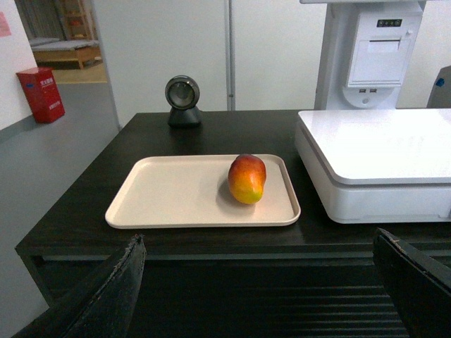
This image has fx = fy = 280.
To bring the beige tray at column 175, row 200 to the dark red mango, should the robot move it toward the left or the right side of the image? Answer: right
Would the fingertips end up short of the dark red mango if the gripper moved forward exactly 20 cm? Answer: yep
